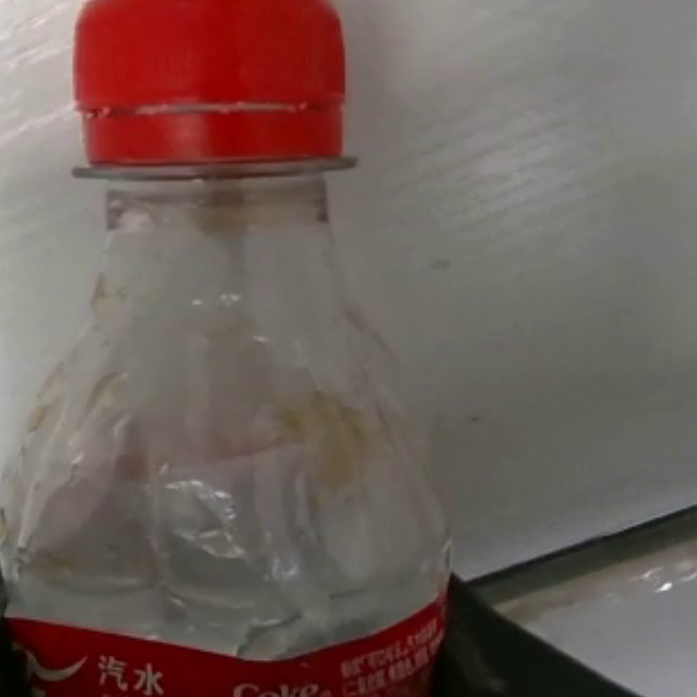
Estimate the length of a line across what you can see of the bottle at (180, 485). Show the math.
Real size ≈ 5.0 cm
Endpoints: (3, 485), (430, 485)
Size in the image = 430 − 3 = 427 px
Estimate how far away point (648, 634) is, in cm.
16.7
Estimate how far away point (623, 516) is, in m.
0.156
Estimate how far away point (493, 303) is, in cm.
13.2
